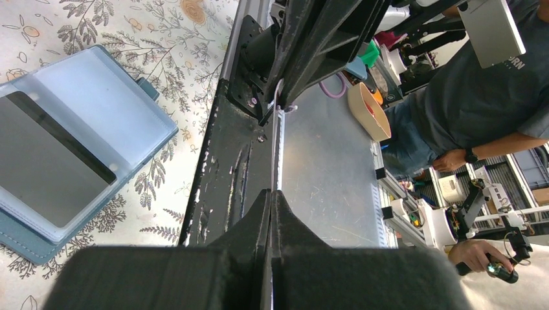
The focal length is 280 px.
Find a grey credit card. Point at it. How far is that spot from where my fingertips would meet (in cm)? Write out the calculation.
Where the fingertips would meet: pixel (271, 192), depth ≈ 14.9 cm
Grey credit card: pixel (54, 175), depth ≈ 18.7 cm
Forward = object depth - fingertip depth = 18.7 - 14.9 = 3.8 cm
Right of the fingertips ≈ -14.8 cm
Down from the fingertips ≈ -0.6 cm
Straight-line distance = √(forward² + right² + down²) = √(3.8² + (-14.8)² + (-0.6)²) = 15.3 cm
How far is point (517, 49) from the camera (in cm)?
79.5
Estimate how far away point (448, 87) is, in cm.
118.6
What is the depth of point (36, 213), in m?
0.173
